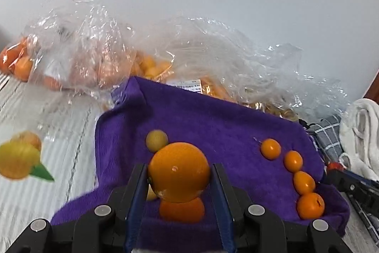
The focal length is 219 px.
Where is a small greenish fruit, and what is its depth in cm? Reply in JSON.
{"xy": [157, 140], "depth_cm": 24.7}
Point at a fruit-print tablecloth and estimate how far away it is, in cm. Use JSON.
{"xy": [15, 161], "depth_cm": 18.0}
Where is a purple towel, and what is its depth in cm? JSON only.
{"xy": [218, 129], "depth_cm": 33.6}
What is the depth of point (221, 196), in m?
0.088
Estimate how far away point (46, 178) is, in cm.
18.5
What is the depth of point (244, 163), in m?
0.297
